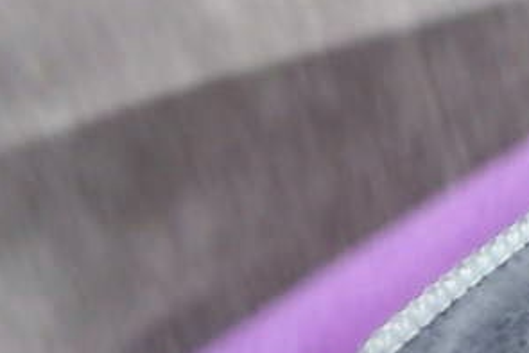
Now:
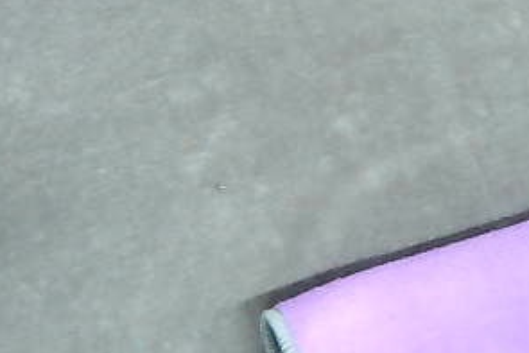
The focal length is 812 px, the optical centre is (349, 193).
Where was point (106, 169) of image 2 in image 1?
out of view
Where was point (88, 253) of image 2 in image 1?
out of view
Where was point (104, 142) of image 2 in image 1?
out of view
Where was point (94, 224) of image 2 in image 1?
out of view
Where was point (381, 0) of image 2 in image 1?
out of view
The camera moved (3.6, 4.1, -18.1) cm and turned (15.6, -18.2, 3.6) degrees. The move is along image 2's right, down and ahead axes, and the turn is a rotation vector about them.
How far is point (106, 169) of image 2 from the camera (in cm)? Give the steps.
In image 1: out of view, so can't triangulate
Estimated depth: about 35.1 cm
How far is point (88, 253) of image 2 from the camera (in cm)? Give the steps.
In image 1: out of view, so can't triangulate
Estimated depth: about 33.8 cm
